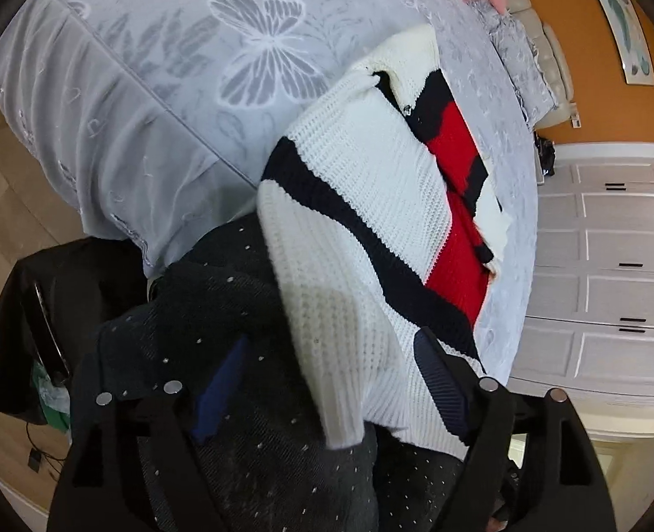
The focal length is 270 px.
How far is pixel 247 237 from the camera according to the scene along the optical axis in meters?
0.15

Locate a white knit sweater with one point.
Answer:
[374, 204]

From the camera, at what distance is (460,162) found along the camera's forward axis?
327 millimetres

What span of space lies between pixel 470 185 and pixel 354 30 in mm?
273

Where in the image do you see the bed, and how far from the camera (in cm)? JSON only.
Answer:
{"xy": [157, 86], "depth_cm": 12.7}

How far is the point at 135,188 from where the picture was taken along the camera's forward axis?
7.70 inches

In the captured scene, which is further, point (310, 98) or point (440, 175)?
point (440, 175)

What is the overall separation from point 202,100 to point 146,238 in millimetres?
181

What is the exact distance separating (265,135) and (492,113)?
72.7 cm

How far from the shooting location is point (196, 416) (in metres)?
0.06

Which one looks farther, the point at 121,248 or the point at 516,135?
the point at 516,135

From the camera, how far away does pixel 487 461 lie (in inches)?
1.62

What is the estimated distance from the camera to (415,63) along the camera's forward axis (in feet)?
0.82

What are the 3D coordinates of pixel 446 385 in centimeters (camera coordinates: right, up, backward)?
(4.1, -4.1, -7.9)

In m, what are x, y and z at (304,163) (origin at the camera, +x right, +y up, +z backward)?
(-0.016, 0.072, -0.179)

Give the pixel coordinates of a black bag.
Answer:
(27,303)

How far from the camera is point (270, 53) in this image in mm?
166

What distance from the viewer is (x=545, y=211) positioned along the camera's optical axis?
160.0cm

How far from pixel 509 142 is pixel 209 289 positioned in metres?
0.97

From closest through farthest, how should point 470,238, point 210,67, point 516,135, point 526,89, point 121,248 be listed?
point 210,67 → point 121,248 → point 470,238 → point 516,135 → point 526,89
